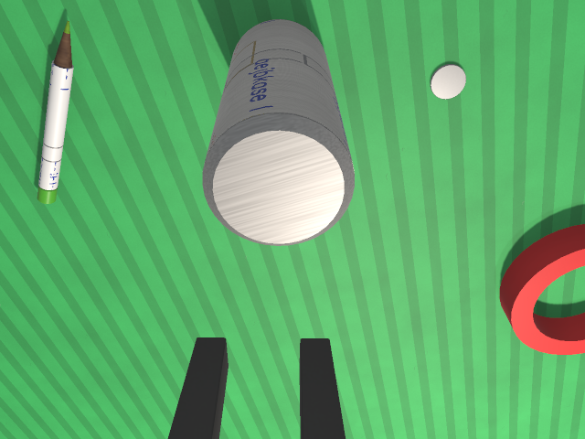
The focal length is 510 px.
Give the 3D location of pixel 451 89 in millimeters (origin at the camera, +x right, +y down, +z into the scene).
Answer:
(91, -75, 291)

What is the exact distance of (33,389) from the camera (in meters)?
0.44

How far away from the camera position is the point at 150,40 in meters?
0.28

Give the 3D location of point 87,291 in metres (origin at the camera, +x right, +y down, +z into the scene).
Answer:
(-0.152, 0.053, 0.375)

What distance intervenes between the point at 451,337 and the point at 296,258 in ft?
0.49

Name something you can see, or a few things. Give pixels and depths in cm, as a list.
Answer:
- can (279, 140): 16.3 cm
- pen (56, 119): 28.8 cm
- coin (448, 81): 28.9 cm

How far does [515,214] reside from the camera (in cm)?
34.4

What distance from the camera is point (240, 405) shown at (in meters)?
0.46

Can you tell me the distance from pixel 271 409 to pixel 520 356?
22.1cm

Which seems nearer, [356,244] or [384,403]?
[356,244]

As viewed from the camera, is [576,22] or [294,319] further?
[294,319]

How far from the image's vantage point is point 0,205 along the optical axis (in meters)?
0.33

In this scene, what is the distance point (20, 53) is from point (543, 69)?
0.29m

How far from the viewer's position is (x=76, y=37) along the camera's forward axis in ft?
0.90

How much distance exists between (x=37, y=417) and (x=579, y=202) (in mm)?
479

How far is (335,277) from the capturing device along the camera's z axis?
37.2cm

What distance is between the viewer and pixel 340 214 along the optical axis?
18.2 cm
